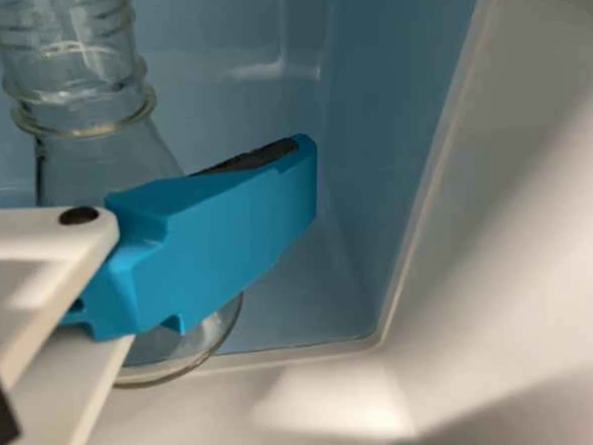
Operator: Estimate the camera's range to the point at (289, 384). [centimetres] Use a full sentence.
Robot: In this image, the depth of the point at (289, 384) is roughly 18.8 cm.
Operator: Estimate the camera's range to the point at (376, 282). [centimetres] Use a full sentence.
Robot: In this image, the depth of the point at (376, 282) is roughly 19.9 cm.
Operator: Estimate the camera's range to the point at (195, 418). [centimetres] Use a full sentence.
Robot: In this image, the depth of the point at (195, 418) is roughly 17.7 cm.
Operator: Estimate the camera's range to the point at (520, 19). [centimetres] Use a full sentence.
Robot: In this image, the depth of the point at (520, 19) is roughly 10.2 cm.
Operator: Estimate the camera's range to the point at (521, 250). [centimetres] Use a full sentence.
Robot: In this image, the depth of the point at (521, 250) is roughly 10.8 cm.
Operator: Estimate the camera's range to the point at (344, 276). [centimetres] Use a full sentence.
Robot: In this image, the depth of the point at (344, 276) is roughly 22.5 cm.
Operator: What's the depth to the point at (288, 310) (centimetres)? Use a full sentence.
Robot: The distance between the camera and the point at (288, 310) comes out to 21.1 cm.
